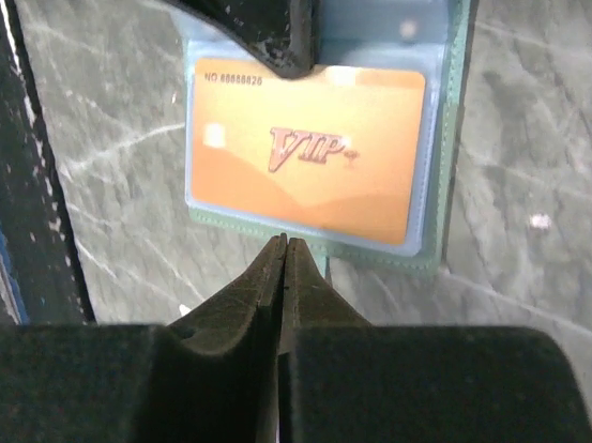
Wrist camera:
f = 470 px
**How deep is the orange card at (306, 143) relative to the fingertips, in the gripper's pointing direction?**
31 mm

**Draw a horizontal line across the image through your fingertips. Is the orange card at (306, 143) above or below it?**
above

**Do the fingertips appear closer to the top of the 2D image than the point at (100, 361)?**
yep

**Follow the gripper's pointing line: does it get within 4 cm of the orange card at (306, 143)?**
yep

